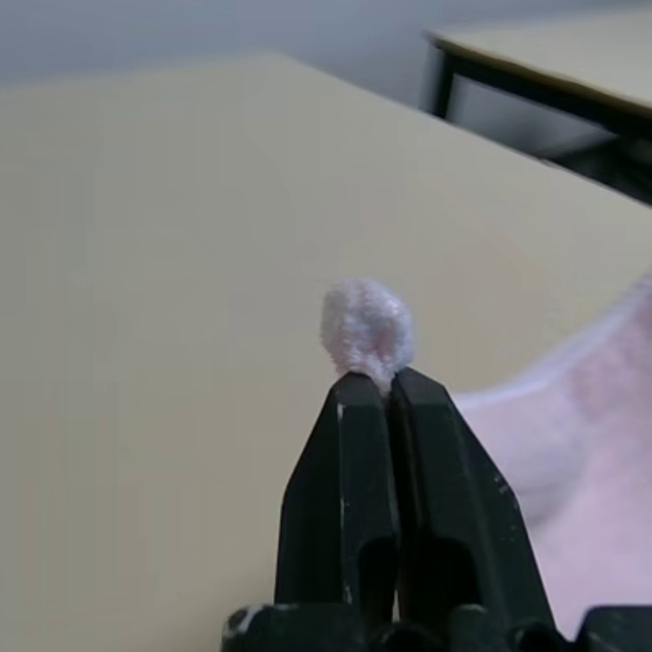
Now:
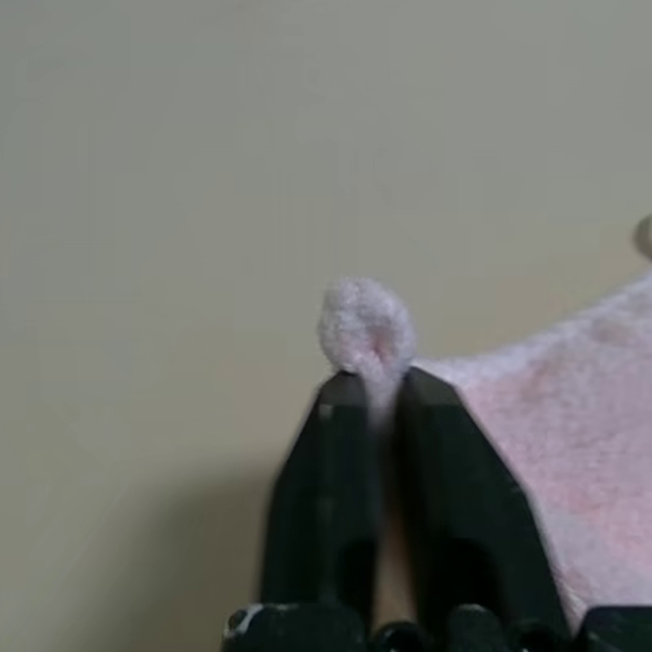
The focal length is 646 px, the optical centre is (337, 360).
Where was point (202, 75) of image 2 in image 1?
[74, 419]
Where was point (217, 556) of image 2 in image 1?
out of view
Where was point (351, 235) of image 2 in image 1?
[201, 590]
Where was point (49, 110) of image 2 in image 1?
out of view
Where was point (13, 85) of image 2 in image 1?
out of view
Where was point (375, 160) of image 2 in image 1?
[219, 510]
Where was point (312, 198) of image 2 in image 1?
[169, 552]
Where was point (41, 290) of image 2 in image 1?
out of view
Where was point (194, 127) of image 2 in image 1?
[69, 478]
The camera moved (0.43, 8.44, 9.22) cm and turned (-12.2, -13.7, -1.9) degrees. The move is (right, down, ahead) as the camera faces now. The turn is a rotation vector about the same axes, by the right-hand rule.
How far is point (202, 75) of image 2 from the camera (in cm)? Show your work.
Match in image 1: (74, 419)
Lens distortion: small
Corrected for the turn = (74, 419) rotated by (12.2, 13.7, 1.9) degrees = (241, 275)
Parallax in y = 275 - 75 = 200 px
Pixels from centre = 275 - 360 = -85 px
Depth = (focal length * move down - pixels from centre * move ahead) / parallax = (646 * 8.44 - (-85) * 9.22) / 200 = (5452.24 - (-783.7)) / 200 = 6235.94 / 200 = 31.2 cm
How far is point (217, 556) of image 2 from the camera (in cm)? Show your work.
Match in image 1: out of view, so can't triangulate
Depth ~ 16.5 cm
